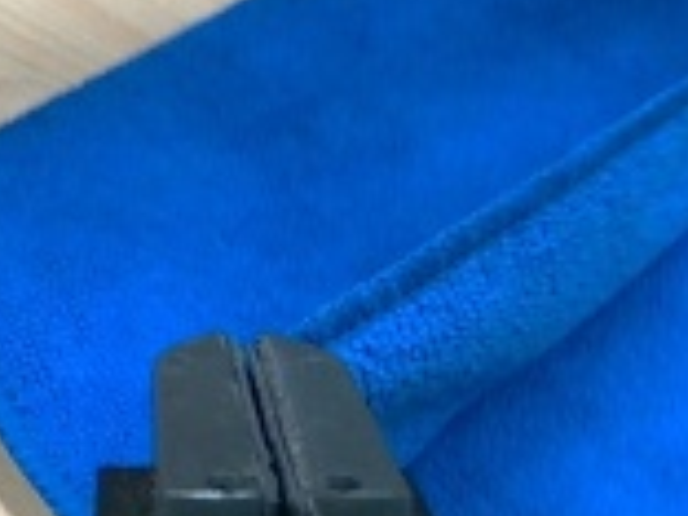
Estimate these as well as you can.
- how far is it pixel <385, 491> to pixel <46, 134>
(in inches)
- 5.8 inches
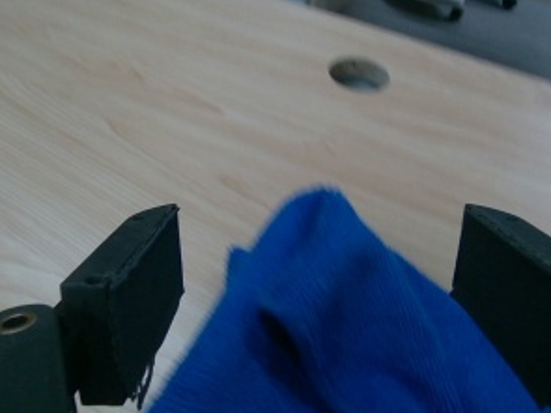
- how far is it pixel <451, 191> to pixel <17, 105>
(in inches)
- 11.5 inches
